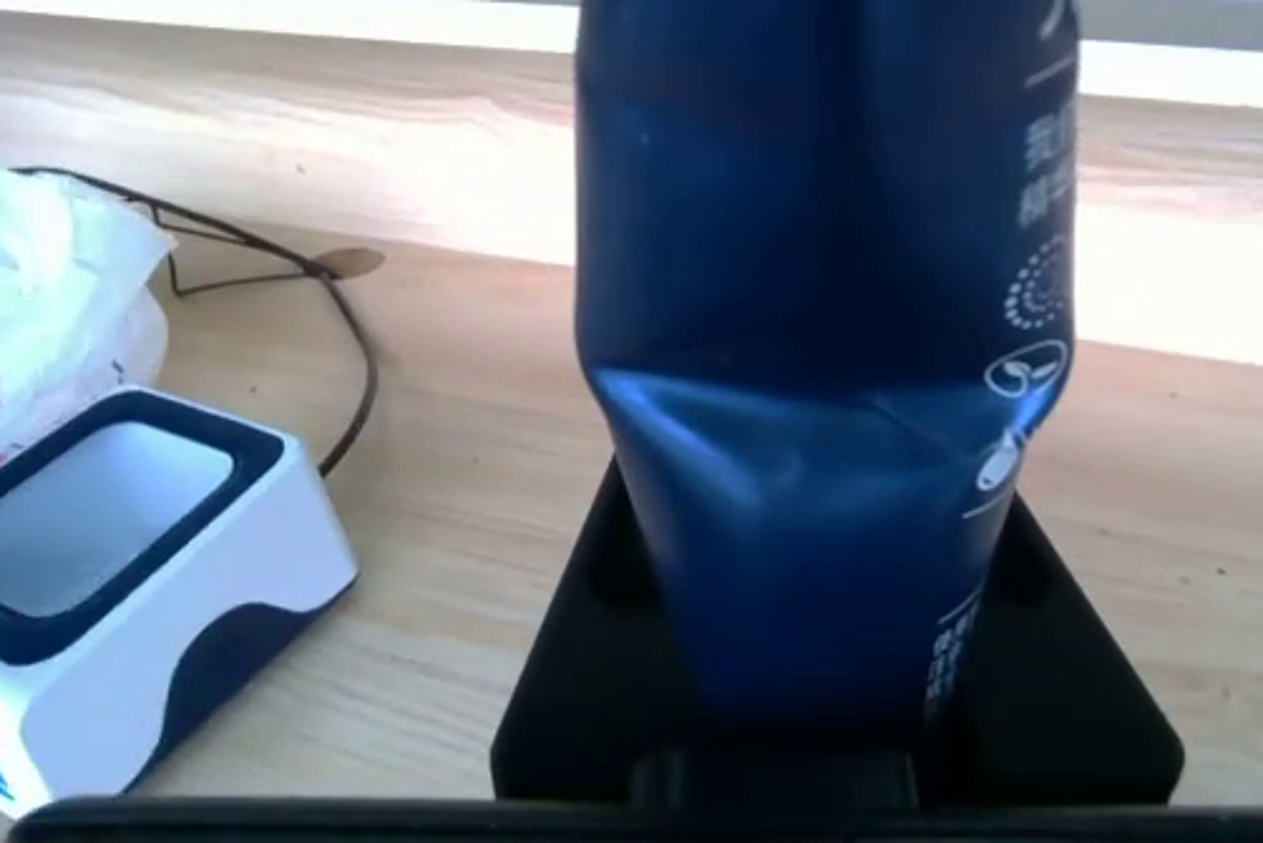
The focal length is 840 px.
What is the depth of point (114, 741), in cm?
23.3
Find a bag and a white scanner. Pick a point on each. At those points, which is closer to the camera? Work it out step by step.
Bag: at (69, 353), depth ≈ 35.0 cm
White scanner: at (142, 554), depth ≈ 24.2 cm
Comparison: 24.2 < 35.0
Closer: white scanner
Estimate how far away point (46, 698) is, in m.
0.213
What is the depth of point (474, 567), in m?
0.323
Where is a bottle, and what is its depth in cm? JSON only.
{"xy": [829, 444], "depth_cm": 5.4}
